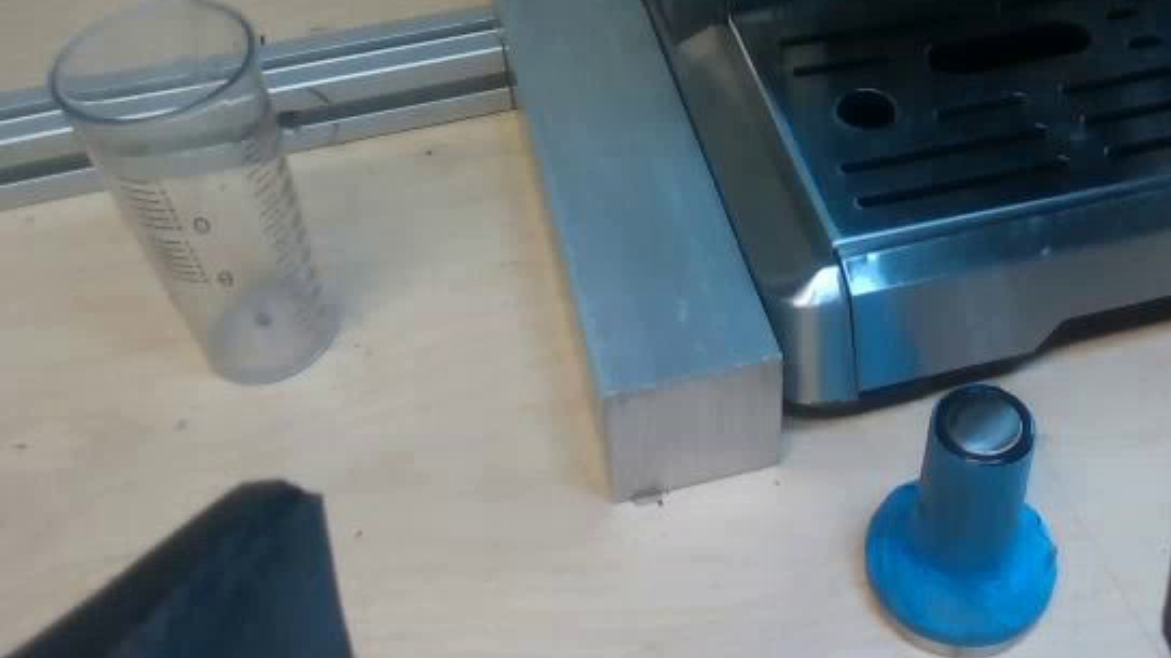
**Question:** If this photo were flipped left-to-right, would the square aluminium bar be to the right or left of the blue tamper?
**Answer:** right

**Question:** To crop this photo so the blue tamper stays in but the square aluminium bar is cut off, which side should I trim from, right or left?
**Answer:** left

